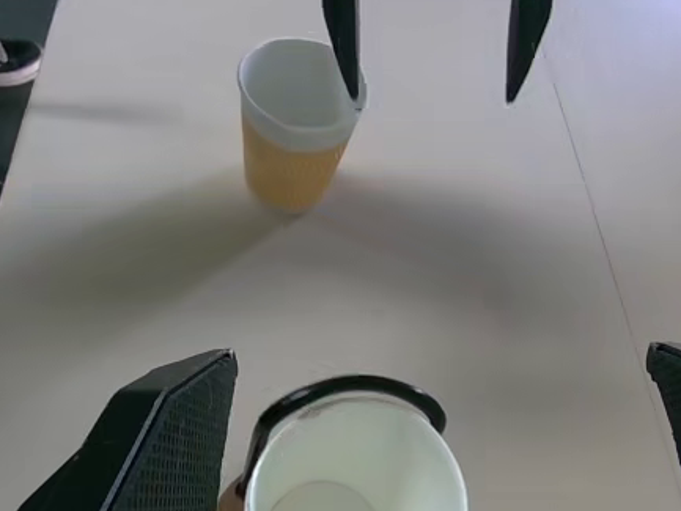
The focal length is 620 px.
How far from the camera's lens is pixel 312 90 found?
0.362m

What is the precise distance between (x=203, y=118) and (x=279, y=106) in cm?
7.8

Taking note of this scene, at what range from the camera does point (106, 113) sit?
0.402 metres

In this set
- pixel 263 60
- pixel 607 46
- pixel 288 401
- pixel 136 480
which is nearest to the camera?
pixel 136 480

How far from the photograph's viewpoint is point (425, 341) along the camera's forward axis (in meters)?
0.369

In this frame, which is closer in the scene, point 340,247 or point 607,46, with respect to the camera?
point 340,247

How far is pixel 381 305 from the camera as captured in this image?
376 millimetres

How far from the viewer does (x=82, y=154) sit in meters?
0.382

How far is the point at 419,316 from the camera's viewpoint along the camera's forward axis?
0.377 m

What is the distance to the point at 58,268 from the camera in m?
0.340

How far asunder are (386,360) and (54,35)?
0.306 m

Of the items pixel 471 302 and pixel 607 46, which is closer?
pixel 471 302

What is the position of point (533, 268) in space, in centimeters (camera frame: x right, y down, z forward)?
(13.2, 0.9, 41.6)

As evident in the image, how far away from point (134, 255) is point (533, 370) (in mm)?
245

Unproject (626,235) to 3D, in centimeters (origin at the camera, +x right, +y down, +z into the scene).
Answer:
(21.5, -1.5, 45.5)

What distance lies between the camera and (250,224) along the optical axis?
384 mm

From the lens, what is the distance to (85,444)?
2.83 inches

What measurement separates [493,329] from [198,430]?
0.319m

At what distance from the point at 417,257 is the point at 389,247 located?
0.063 ft

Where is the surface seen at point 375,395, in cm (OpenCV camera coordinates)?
(1.2, 5.0, 22.0)

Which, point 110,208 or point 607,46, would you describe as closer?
point 110,208

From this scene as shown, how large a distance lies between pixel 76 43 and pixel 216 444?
0.406 meters

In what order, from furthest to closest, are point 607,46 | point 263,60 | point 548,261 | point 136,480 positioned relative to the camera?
1. point 607,46
2. point 548,261
3. point 263,60
4. point 136,480
